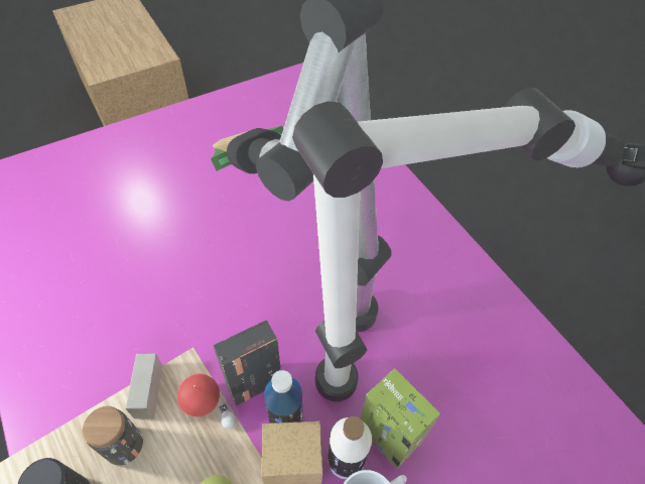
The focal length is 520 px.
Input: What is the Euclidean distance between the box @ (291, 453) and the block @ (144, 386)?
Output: about 0.284 metres
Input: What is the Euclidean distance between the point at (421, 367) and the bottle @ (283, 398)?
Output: about 0.316 metres
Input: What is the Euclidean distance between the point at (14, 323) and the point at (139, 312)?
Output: about 0.239 metres
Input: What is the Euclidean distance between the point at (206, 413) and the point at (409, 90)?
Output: about 2.246 metres
